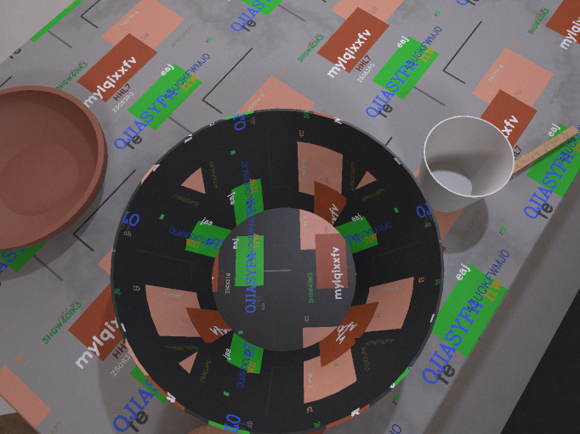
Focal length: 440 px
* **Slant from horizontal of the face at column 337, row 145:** 62°
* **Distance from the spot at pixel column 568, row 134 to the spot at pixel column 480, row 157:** 10.3cm
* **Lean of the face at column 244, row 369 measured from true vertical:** 30°
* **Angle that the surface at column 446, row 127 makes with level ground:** 81°
